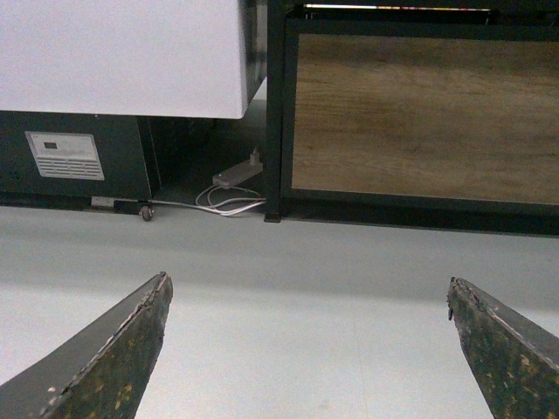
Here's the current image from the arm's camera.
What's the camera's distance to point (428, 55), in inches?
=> 31.3 in.
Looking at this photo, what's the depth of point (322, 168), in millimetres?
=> 957 mm.
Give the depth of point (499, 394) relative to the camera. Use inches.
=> 3.1 in.
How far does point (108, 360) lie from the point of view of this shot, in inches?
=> 2.7 in.
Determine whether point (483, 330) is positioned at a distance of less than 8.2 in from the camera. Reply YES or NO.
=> YES.
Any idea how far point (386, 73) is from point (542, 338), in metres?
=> 0.856 m.
